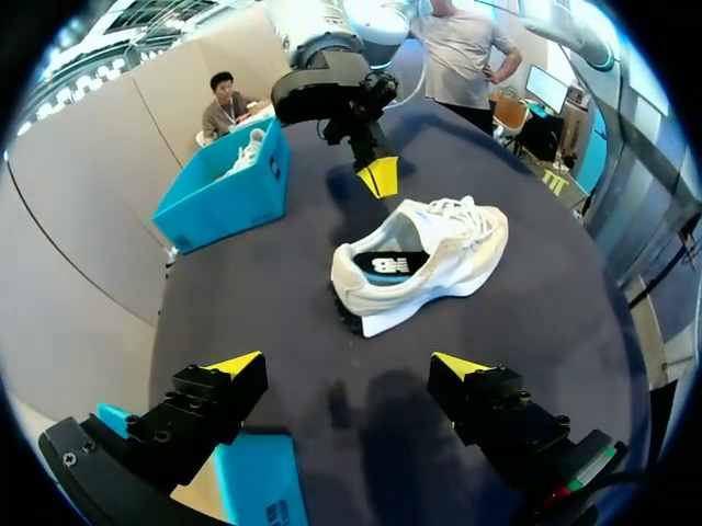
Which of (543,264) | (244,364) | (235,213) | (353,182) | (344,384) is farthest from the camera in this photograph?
(353,182)

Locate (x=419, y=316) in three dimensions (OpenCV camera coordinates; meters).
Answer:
(0.095, 0.064, 0.298)

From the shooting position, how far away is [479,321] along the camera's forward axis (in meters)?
0.273

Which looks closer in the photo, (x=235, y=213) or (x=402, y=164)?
(x=235, y=213)

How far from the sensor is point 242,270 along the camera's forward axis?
0.412 meters

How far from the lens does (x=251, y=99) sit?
5.102 ft

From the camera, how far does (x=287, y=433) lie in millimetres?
236

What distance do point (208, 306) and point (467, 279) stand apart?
0.437m

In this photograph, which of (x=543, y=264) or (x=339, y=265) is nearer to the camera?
(x=339, y=265)

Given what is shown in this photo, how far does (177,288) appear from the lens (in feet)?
1.405

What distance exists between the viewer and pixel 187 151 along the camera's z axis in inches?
69.54

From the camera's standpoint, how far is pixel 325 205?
1.534 feet

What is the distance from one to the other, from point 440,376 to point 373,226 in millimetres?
341

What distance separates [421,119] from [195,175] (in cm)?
78.3

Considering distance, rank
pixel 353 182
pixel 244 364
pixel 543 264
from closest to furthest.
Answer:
pixel 244 364 < pixel 543 264 < pixel 353 182

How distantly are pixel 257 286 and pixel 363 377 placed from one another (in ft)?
0.774

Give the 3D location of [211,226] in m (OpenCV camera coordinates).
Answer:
(-0.305, -0.094, 0.445)

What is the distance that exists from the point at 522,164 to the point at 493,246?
0.412 m

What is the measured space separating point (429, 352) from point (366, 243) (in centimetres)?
15.8

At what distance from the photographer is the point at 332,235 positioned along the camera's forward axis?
0.415 meters

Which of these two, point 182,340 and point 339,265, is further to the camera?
point 182,340

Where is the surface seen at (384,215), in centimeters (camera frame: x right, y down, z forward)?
(6.6, -9.8, 41.8)

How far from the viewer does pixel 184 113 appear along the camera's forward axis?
1.487m
